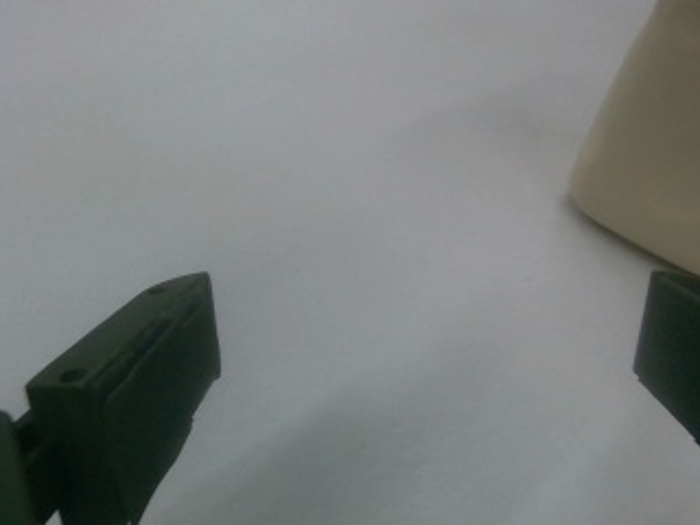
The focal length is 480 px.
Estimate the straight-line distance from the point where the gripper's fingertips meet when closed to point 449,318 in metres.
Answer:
0.06

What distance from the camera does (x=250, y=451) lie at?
0.429 ft

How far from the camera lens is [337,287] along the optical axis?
0.17 meters

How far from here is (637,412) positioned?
0.14 meters

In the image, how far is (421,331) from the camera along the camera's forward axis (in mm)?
159

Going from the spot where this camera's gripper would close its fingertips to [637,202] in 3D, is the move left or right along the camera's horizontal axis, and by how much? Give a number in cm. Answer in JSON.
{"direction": "right", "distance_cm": 9.2}

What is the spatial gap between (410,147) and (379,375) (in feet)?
0.40

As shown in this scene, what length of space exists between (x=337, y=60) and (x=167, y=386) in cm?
24.8

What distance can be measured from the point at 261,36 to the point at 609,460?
0.28 m

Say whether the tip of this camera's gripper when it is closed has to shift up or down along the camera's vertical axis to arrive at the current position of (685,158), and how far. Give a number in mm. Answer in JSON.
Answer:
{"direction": "up", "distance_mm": 43}

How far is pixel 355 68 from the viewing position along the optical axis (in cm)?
27.4

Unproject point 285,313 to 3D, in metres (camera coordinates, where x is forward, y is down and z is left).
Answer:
(0.161, 0.017, 0.021)

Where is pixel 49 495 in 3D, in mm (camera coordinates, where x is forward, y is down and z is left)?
(58, 28, 36)

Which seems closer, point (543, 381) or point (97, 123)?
point (543, 381)

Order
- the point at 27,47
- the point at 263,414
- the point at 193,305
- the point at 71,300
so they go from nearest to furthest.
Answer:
1. the point at 193,305
2. the point at 263,414
3. the point at 71,300
4. the point at 27,47

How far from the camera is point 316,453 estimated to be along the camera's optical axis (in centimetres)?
13.1

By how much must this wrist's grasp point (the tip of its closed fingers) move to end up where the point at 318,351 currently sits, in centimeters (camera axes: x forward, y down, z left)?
(4.0, 2.1, 2.7)

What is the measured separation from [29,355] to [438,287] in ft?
0.43

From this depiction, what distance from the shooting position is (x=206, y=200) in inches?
7.62

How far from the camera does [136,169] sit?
0.20 meters

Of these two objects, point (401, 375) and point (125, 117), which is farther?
point (125, 117)

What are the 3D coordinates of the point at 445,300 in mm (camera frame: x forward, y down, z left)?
(168, 14, -34)

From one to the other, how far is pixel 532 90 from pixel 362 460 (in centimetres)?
23.8

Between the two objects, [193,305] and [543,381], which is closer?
[193,305]

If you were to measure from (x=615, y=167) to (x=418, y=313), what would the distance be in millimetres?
93

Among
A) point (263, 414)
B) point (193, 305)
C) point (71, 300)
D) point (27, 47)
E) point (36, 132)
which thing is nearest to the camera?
point (193, 305)

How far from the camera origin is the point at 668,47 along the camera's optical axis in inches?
5.52
